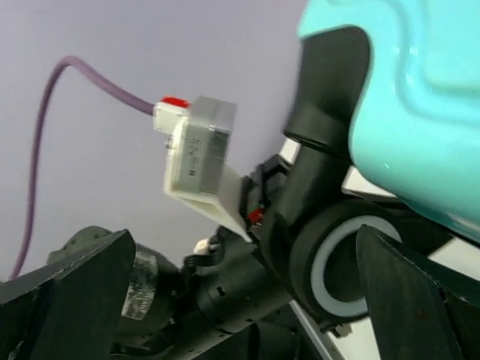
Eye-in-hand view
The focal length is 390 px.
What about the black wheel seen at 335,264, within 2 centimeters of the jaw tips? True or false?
False.

